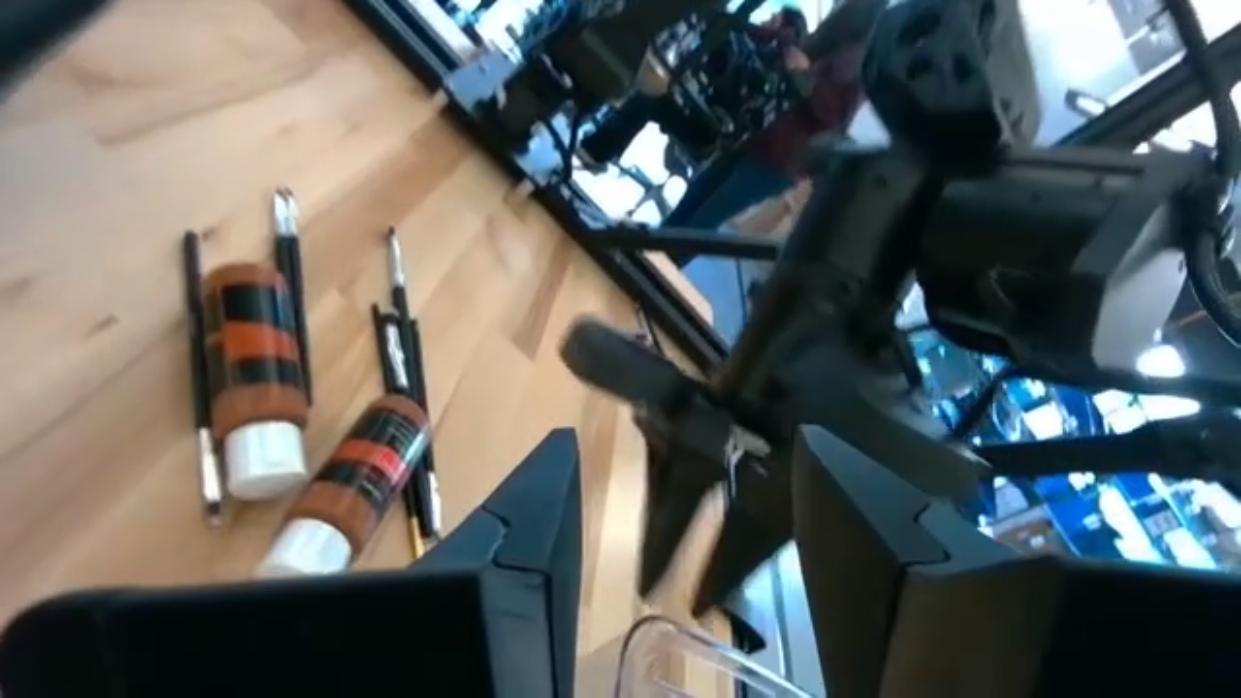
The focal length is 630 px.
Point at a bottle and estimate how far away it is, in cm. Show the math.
Position in the image: (338, 510)
Endpoints: (317, 475), (381, 518)
Size in pixels = √((381 − 317)² + (518 − 475)²) = 77 px
Actual size ≈ 3.1 cm
Depth = focal length × actual size ÷ size in pixels = 630 × 3.1 ÷ 77 = 25.4 cm
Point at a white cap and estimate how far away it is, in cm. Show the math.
Position in the image: (264, 456)
Endpoints: (259, 423), (270, 496)
Size in pixels = √((270 − 259)² + (496 − 423)²) = 74 px
Actual size ≈ 2.9 cm
Depth = focal length × actual size ÷ size in pixels = 630 × 2.9 ÷ 74 = 24.7 cm
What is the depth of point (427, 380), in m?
0.367
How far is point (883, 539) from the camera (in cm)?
7.1
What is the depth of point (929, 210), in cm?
23.6
